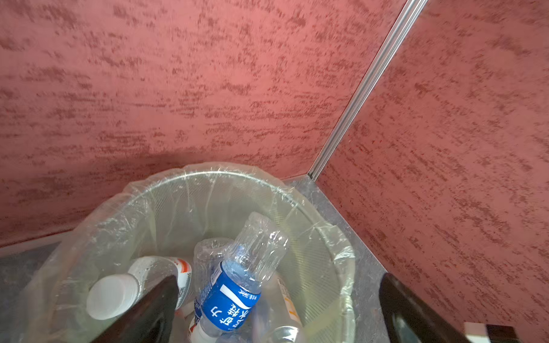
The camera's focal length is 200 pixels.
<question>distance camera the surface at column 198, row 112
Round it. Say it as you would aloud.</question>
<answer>Forty-one centimetres.</answer>
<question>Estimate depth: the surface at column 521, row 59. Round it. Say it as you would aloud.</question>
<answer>Forty-two centimetres.</answer>
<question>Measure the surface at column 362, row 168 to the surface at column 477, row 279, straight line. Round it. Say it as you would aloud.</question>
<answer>Forty centimetres.</answer>
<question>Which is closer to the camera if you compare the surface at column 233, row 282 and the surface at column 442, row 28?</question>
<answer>The surface at column 233, row 282.</answer>
